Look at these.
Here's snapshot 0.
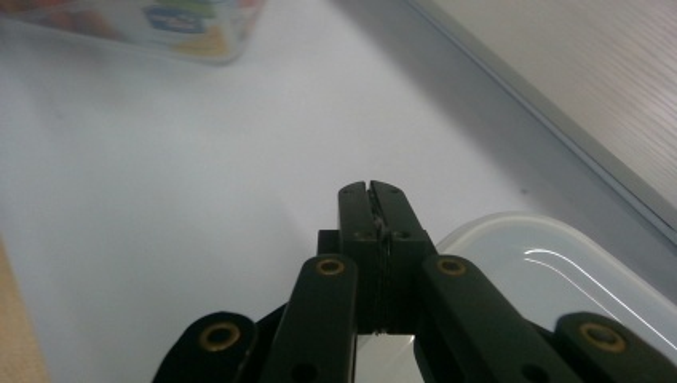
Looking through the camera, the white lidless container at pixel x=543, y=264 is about 0.172 meters away.
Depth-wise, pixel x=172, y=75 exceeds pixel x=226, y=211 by 0.031 meters.
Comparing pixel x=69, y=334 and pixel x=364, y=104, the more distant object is pixel x=364, y=104.
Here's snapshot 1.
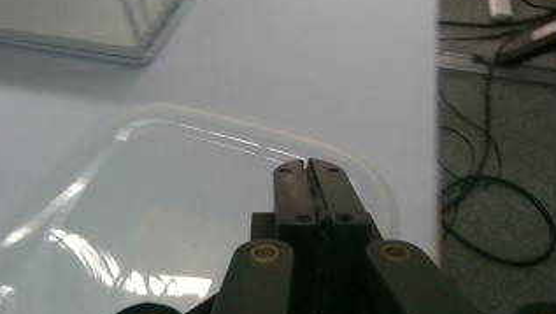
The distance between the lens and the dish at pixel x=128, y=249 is 0.195 meters.
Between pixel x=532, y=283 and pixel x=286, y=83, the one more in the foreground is pixel x=286, y=83.
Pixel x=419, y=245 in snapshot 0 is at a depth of 0.080 meters.
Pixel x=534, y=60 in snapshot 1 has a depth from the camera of 1.240 meters.
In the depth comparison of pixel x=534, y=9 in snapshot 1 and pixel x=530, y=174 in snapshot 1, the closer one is pixel x=530, y=174 in snapshot 1.
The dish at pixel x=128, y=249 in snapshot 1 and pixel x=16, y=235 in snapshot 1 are 0.063 meters apart.
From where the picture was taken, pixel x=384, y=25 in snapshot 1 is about 0.301 meters away.
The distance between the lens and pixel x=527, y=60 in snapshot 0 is 0.191 meters.
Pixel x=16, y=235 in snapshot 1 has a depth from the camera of 0.199 meters.
